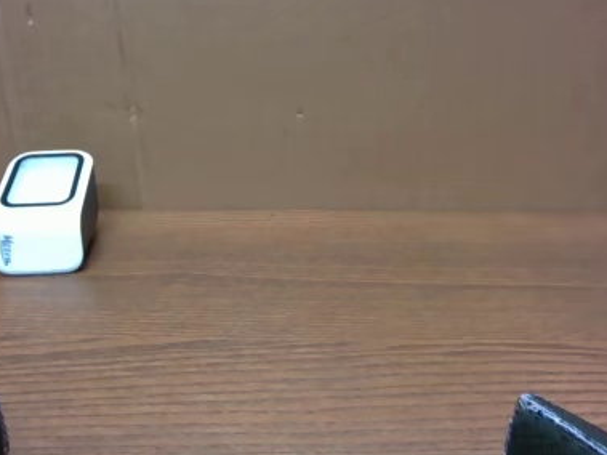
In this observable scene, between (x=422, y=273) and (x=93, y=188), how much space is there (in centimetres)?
34.8

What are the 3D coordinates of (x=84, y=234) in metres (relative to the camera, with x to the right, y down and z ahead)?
(-0.214, 0.007, 0.487)

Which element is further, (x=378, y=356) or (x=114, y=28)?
(x=114, y=28)

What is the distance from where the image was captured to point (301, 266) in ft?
1.686

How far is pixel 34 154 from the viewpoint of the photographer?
0.531 m

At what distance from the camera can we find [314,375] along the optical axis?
14.59 inches

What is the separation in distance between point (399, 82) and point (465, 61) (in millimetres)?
71

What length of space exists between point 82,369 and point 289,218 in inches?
12.32

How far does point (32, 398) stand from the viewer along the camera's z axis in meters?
0.338

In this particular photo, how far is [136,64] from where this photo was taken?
56.6 centimetres

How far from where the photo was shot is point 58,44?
1.812 feet

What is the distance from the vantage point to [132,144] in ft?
1.984

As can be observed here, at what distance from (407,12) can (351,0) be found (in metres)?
0.060

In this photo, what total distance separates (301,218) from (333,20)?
221mm

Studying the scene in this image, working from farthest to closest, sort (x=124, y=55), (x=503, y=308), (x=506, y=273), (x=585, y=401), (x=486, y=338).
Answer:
(x=124, y=55), (x=506, y=273), (x=503, y=308), (x=486, y=338), (x=585, y=401)

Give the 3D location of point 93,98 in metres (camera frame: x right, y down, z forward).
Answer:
(-0.242, -0.149, 0.580)

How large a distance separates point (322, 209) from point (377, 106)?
0.451ft

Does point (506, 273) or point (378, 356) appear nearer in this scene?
point (378, 356)

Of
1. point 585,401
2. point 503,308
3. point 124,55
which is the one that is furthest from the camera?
point 124,55

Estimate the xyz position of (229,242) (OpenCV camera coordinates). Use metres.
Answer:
(-0.080, 0.016, 0.558)

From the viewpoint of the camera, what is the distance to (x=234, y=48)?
0.563 m

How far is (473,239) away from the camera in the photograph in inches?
22.68

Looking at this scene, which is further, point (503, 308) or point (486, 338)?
point (503, 308)
